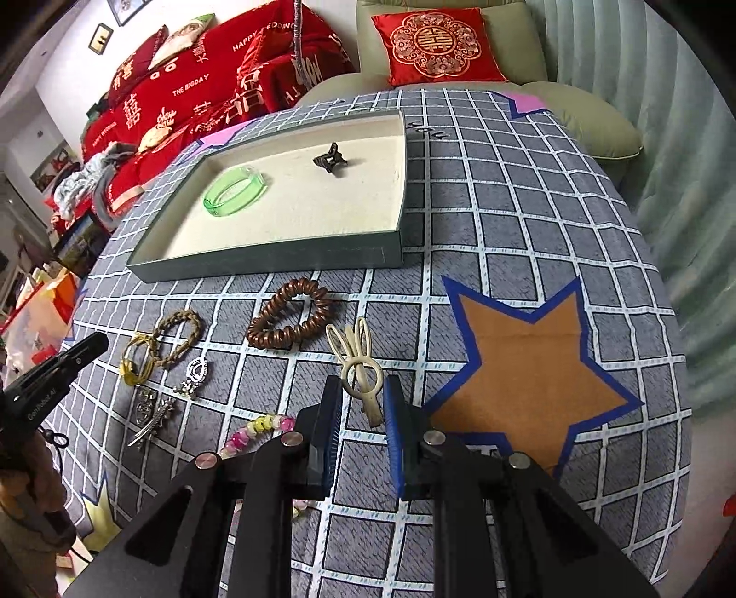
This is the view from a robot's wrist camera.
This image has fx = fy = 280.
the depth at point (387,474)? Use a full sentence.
The z-distance from the camera to point (387,474) is 12.9 cm.
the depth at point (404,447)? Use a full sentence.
The z-distance from the camera to point (404,447) is 7.3 cm.
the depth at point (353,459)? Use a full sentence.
The z-distance from the camera to point (353,459) is 13.6 cm.
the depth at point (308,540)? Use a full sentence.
The z-distance from the camera to point (308,540) is 11.6 cm.
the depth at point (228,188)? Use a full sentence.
The z-distance from the camera to point (228,188) is 29.8 cm.
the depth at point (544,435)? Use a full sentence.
The z-distance from the camera to point (544,435) is 11.9 cm.
